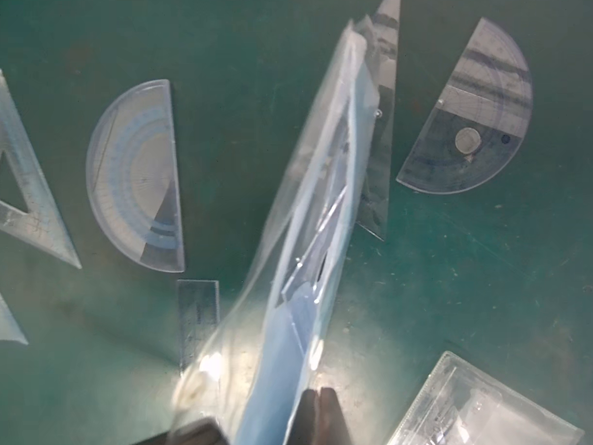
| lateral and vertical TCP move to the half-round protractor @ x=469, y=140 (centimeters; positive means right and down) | (8.2, -4.6) |
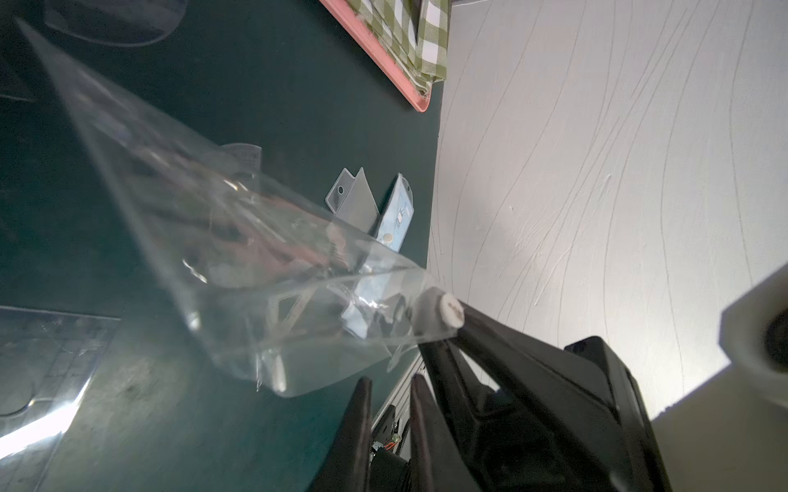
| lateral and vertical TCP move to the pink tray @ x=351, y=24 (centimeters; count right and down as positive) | (-3.4, -13.6) |
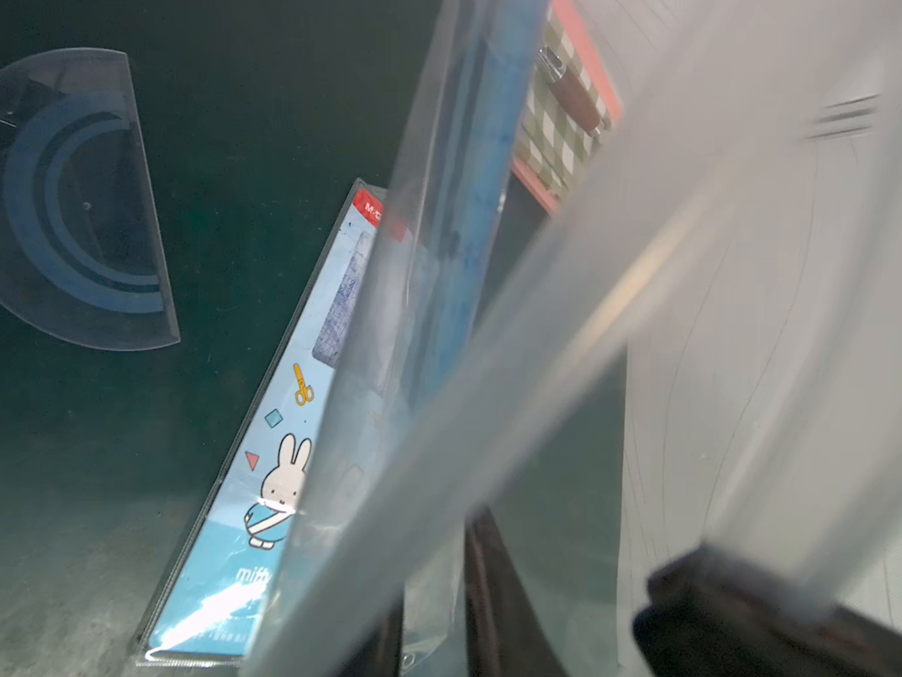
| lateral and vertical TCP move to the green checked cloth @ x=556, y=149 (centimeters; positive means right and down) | (12.4, -0.2) |
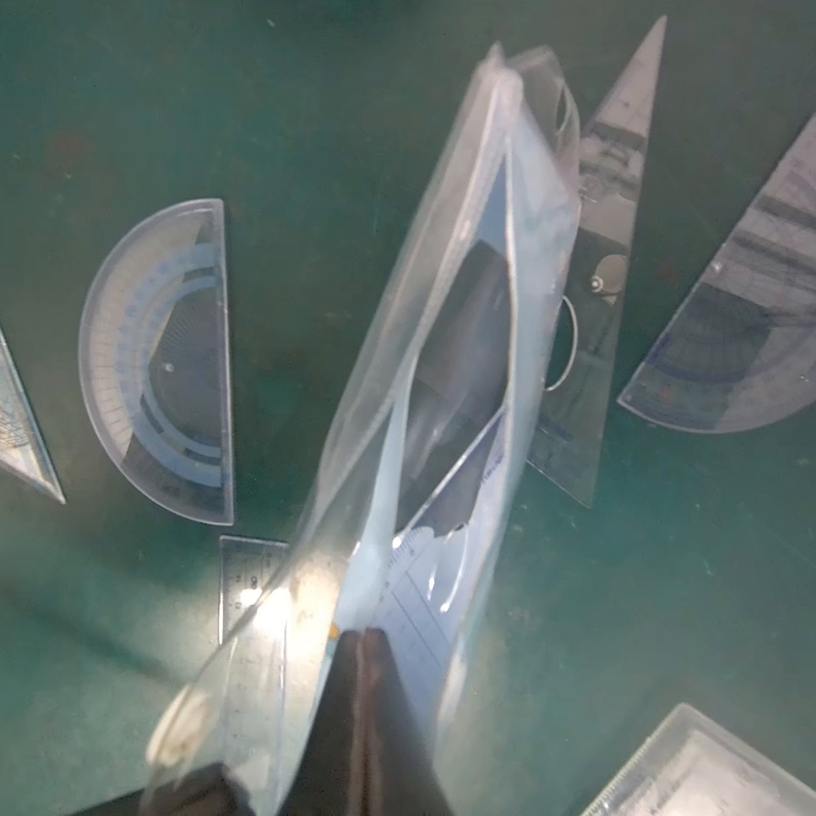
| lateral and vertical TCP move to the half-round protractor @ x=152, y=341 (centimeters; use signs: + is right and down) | (-7.5, -3.2) |
